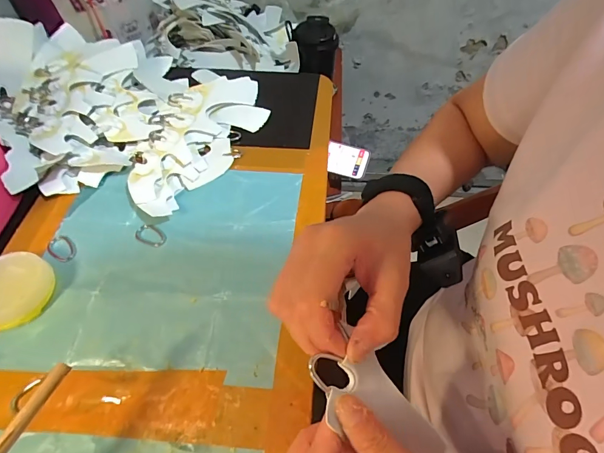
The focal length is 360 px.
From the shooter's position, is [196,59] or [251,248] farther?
[196,59]

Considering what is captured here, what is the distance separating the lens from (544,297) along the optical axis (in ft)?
0.680

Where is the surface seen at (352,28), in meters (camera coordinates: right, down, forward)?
(0.138, -0.526, 0.942)

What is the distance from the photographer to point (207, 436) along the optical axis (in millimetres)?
284

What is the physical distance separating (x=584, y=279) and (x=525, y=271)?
0.032 m

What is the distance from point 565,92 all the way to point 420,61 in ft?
2.741

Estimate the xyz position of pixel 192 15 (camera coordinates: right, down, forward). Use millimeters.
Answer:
(-194, -381, 660)

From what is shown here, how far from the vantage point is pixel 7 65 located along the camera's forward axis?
0.468m

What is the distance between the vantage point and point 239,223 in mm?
393

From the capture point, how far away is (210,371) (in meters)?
0.312

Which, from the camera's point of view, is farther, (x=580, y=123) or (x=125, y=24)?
(x=125, y=24)

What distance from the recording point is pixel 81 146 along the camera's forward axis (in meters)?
0.434

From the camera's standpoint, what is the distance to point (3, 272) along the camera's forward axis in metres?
0.341

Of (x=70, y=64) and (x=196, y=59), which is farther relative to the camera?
(x=196, y=59)

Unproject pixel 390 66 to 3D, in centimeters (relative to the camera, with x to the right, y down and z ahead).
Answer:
(25.7, -46.2, 101.7)

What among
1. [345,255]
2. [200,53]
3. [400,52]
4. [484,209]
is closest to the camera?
[345,255]

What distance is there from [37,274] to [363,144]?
113.2cm

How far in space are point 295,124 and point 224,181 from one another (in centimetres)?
28.0

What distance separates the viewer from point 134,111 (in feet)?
1.537

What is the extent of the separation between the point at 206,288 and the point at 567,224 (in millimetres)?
295

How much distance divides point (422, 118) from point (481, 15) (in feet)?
1.263

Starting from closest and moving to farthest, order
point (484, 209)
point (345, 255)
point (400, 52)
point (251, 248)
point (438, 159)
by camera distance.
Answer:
point (345, 255) → point (438, 159) → point (251, 248) → point (484, 209) → point (400, 52)

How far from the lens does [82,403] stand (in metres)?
0.298
